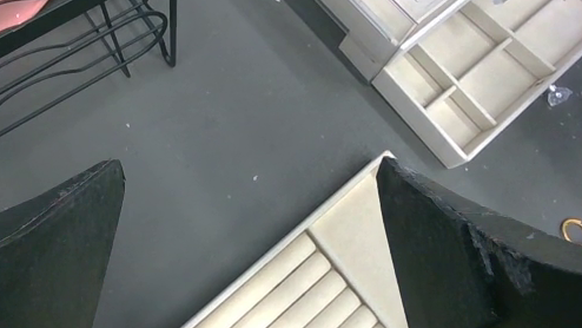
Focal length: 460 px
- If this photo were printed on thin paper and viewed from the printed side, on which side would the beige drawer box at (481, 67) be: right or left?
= right
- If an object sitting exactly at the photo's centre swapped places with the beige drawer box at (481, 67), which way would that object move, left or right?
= right
